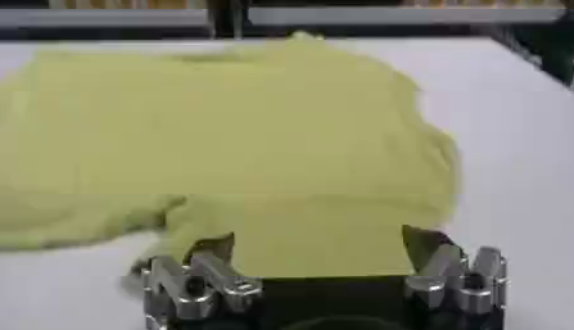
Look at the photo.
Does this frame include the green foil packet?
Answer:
no
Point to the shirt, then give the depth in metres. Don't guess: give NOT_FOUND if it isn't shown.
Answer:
(216, 136), 0.42 m
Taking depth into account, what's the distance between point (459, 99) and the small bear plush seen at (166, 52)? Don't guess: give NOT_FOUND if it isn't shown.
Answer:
NOT_FOUND
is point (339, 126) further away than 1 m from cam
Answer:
no
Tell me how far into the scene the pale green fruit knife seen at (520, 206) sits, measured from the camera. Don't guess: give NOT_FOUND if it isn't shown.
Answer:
NOT_FOUND
